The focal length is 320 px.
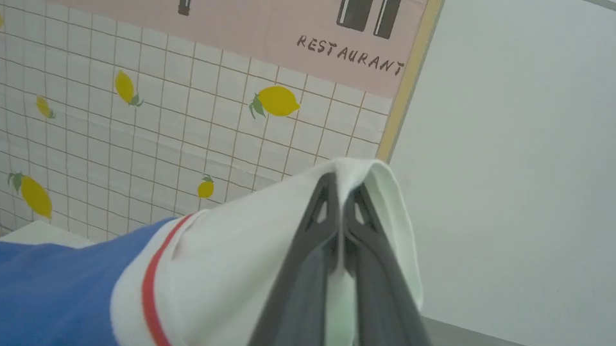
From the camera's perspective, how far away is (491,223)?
0.71 m

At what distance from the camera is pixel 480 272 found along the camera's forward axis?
0.76m

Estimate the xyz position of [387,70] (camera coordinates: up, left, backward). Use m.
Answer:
(0.162, -0.125, -0.480)

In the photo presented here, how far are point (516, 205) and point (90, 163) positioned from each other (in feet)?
2.99

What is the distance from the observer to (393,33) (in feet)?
1.51

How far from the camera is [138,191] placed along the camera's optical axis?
2.137 ft

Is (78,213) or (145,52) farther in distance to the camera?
(78,213)

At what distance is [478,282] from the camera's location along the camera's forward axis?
0.77 m

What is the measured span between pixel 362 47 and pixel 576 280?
0.77 metres

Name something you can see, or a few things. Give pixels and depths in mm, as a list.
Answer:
- lemon-printed sheet (111,134): 620 mm

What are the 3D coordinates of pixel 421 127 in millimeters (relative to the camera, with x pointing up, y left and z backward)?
(100, -247, -670)

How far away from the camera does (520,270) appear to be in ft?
2.43

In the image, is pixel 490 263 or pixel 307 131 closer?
pixel 307 131

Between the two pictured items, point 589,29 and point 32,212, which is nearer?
point 589,29

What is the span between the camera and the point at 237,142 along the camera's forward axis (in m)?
0.57

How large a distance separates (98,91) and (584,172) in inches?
39.31

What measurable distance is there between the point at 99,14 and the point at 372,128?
51.1 cm

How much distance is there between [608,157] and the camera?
61.8cm
